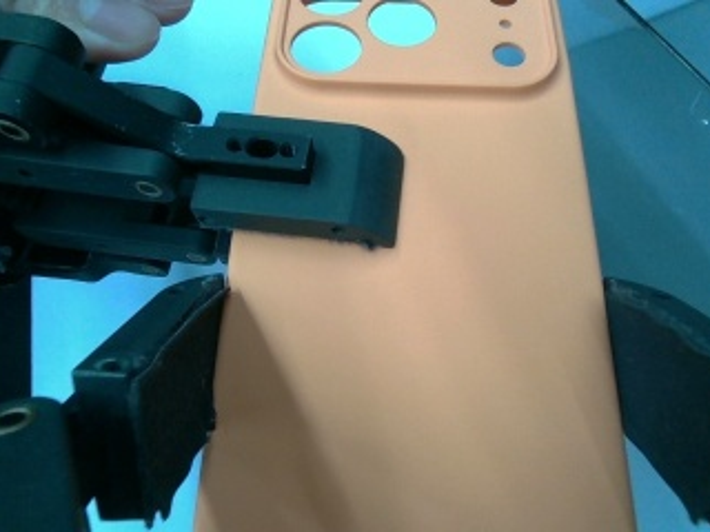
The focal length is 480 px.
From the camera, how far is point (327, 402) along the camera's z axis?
0.260ft

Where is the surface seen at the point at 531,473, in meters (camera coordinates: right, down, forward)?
(0.028, 0.033, 0.075)

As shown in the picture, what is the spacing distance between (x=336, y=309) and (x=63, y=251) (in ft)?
0.313

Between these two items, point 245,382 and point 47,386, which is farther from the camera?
point 47,386

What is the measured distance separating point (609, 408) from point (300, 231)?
59mm

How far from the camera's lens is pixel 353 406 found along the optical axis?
7.9 centimetres

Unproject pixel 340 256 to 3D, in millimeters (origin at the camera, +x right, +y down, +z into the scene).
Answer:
(-2, -2, 85)

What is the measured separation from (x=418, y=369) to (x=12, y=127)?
7.6 centimetres

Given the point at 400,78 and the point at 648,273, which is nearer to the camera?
the point at 400,78

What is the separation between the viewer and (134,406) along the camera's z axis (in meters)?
0.058

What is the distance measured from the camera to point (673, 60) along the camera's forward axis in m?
0.220

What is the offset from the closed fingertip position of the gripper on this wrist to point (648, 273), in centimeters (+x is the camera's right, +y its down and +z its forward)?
(10.0, -0.4, 6.7)

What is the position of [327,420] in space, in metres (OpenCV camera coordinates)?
(-0.004, 0.025, 0.079)

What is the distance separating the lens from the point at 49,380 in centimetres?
21.1

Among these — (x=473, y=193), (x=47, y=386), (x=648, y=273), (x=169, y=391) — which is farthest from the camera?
(x=47, y=386)

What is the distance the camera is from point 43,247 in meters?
0.134

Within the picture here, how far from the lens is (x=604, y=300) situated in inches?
3.25

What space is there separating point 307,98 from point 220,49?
226 millimetres

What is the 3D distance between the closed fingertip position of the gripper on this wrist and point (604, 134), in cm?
15.2

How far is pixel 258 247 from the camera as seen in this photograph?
8.5 centimetres

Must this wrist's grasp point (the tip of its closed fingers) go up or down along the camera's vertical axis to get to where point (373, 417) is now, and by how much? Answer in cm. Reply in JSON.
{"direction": "down", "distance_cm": 1.8}

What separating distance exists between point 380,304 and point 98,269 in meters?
0.096

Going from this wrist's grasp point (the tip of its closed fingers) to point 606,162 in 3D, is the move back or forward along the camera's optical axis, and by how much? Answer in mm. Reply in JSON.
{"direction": "forward", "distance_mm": 90}

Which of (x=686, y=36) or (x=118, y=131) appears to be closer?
(x=118, y=131)

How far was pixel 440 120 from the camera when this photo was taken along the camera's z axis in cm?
9.2

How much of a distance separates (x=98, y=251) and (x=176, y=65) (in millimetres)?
207

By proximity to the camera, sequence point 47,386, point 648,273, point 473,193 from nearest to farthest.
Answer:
point 473,193 < point 648,273 < point 47,386
